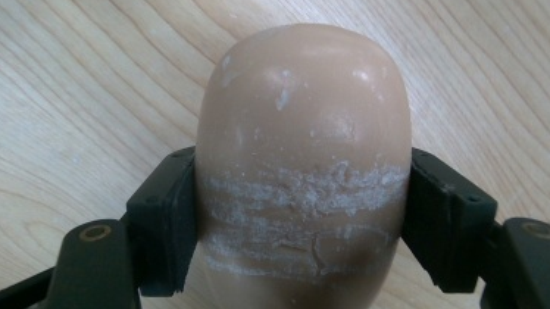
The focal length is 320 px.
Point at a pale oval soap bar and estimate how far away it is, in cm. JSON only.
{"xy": [303, 155], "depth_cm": 6.7}
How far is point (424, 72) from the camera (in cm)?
11.8
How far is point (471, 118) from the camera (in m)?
0.122
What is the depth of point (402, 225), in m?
0.083
